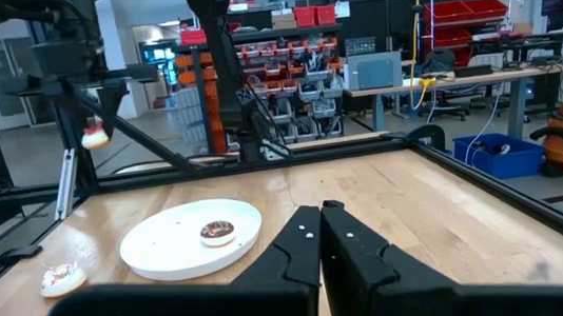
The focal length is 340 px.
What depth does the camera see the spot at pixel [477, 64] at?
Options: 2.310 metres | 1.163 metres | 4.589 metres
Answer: 2.310 metres
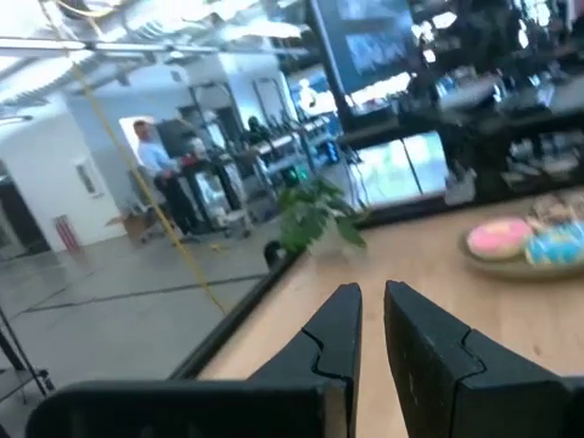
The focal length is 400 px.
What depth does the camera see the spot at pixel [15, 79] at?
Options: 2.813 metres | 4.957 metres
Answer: 4.957 metres
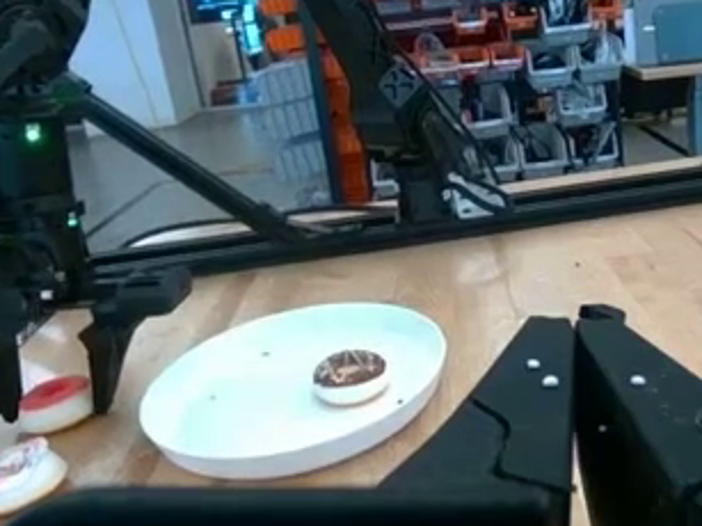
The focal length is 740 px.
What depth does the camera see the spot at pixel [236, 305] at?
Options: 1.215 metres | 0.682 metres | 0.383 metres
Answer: 0.682 metres
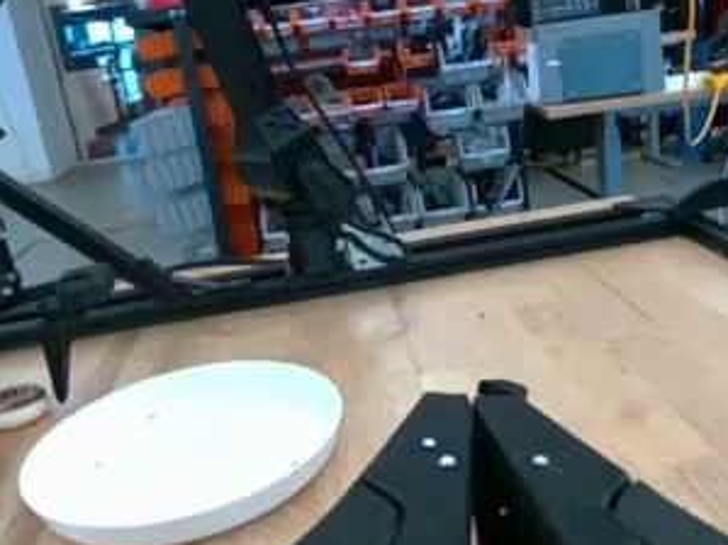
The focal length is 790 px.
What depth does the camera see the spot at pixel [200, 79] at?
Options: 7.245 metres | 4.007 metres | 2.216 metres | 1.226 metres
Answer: 2.216 metres
